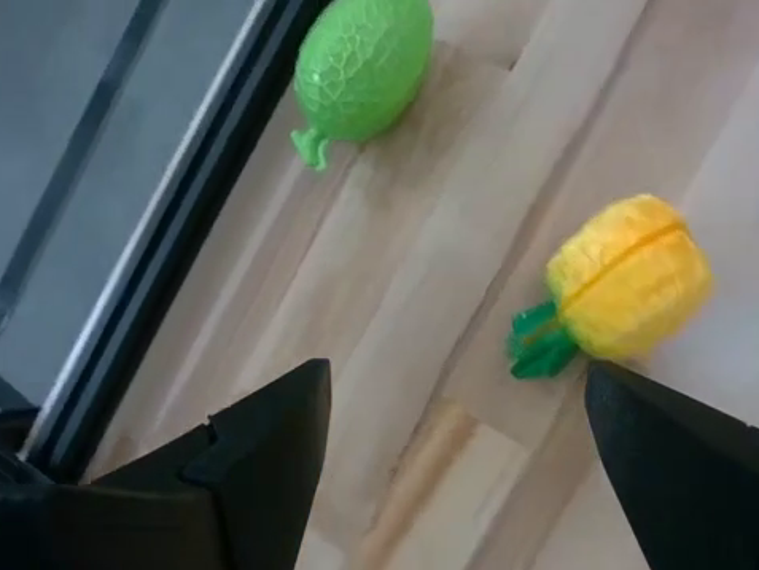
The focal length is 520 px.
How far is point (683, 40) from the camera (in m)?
0.208
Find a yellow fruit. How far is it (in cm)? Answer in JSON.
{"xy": [624, 287], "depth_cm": 16.5}
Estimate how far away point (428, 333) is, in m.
0.227
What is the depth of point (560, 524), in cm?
20.7
